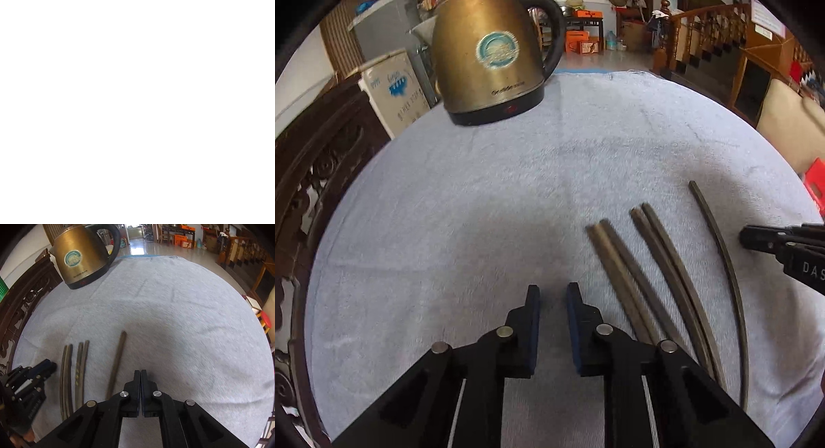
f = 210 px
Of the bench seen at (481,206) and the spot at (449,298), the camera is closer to the spot at (449,298).
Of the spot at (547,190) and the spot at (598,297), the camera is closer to the spot at (598,297).
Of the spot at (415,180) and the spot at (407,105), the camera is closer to the spot at (415,180).
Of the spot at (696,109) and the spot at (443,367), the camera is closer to the spot at (443,367).
